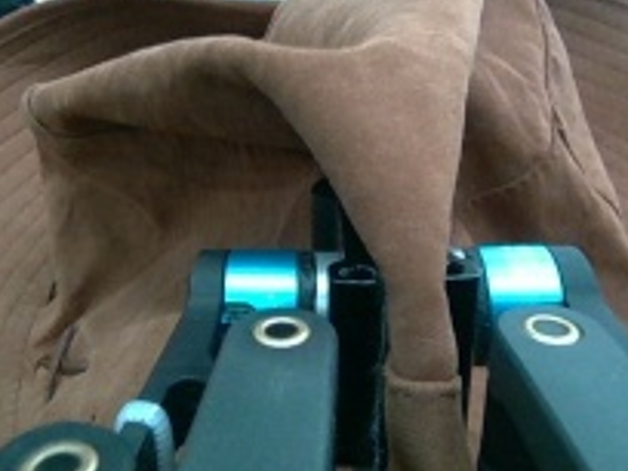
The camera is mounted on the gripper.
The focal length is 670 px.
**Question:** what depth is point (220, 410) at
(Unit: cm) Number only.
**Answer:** 6

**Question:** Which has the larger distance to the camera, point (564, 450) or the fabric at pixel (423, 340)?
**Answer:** fabric at pixel (423, 340)

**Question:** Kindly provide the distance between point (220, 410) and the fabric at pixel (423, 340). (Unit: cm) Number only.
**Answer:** 3

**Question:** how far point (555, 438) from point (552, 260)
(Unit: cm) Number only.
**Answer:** 4

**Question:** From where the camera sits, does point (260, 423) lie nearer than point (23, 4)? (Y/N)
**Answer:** Y

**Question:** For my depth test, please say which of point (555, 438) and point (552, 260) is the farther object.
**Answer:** point (552, 260)

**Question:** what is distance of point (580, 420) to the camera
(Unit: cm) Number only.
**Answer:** 6

